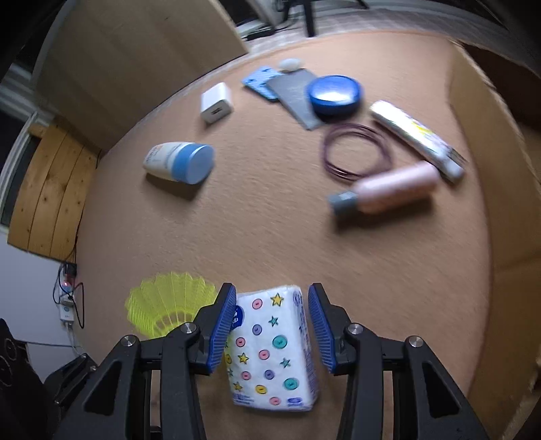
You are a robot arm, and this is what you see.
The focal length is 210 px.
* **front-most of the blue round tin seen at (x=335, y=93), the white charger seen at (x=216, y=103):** blue round tin
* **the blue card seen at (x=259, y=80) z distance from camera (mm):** 206
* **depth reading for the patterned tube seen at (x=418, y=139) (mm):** 108
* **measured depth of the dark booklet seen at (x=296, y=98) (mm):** 172
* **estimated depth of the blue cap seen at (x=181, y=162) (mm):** 176
